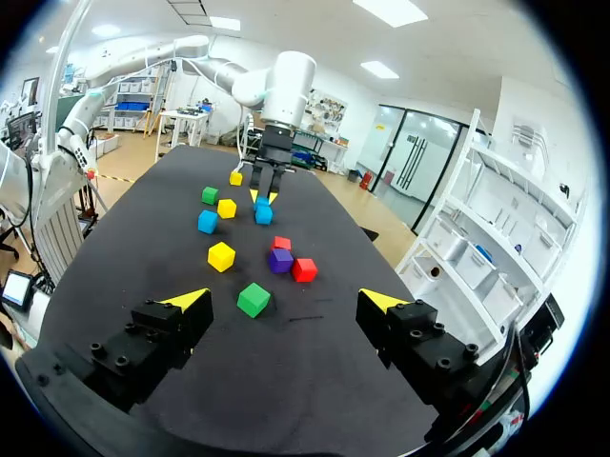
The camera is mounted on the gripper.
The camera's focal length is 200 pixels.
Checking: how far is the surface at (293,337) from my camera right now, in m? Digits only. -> 0.238
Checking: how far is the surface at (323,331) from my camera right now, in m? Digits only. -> 0.261
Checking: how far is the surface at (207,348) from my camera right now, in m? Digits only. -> 0.184
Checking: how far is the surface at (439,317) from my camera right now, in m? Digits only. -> 1.183
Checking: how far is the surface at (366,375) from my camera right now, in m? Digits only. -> 0.205
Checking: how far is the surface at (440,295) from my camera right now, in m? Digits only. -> 1.430
